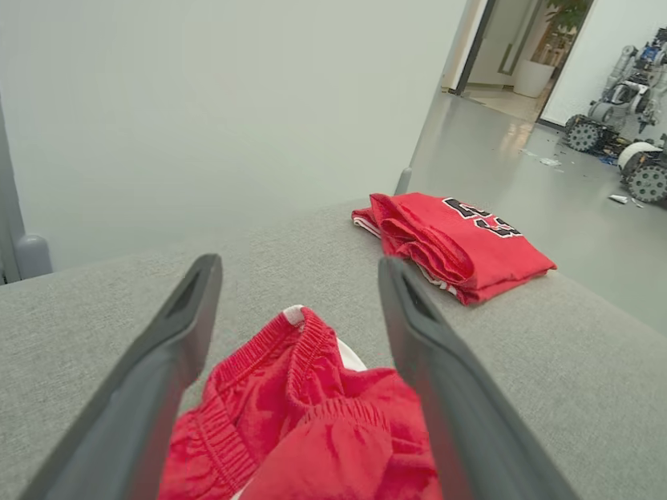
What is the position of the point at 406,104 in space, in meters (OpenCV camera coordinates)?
(0.182, -0.368, 1.006)

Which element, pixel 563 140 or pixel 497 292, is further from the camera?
pixel 563 140

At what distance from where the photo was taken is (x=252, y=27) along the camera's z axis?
1.999ft

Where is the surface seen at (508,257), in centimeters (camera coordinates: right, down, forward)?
(20.9, 0.9, 49.4)

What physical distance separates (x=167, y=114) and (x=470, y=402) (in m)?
0.63

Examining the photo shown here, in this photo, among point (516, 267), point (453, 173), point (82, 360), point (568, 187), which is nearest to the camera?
point (82, 360)

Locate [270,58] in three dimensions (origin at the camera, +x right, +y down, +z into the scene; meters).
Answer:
(-0.108, -0.333, 0.662)

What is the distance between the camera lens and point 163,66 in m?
0.54

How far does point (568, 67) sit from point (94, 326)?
14.725 ft

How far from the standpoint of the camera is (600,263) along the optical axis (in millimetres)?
1821

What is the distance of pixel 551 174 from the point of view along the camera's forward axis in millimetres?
2869

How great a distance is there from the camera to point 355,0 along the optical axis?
0.73 meters

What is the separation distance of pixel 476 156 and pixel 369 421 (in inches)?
113.72

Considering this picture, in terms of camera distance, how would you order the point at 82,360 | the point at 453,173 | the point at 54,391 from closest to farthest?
the point at 54,391
the point at 82,360
the point at 453,173

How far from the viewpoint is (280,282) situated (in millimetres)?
363

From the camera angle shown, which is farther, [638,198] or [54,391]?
[638,198]

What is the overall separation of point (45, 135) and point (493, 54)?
4.86m

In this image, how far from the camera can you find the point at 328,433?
19.3 centimetres

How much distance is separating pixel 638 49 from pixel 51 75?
4.22 metres

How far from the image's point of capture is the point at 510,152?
3133mm

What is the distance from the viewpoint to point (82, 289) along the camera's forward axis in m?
0.30

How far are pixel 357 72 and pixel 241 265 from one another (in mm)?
613

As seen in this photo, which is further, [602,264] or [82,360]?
[602,264]
